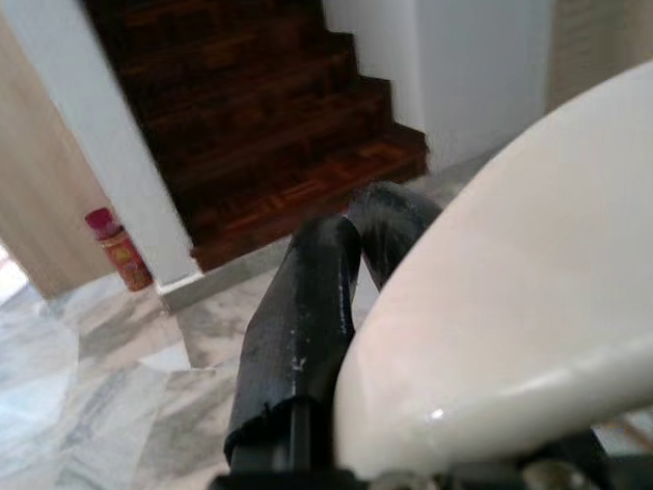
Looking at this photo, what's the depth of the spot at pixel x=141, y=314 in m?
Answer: Around 1.341 meters
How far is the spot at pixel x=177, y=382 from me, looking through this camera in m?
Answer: Around 1.073 meters
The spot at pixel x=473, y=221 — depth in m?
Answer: Around 0.075 meters
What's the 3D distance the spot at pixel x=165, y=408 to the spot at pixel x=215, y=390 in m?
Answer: Around 0.125 meters
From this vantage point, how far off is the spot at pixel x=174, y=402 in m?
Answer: Around 1.022 meters
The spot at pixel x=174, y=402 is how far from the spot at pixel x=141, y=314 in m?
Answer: Around 0.421 meters
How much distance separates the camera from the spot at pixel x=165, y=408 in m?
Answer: Around 1.014 meters
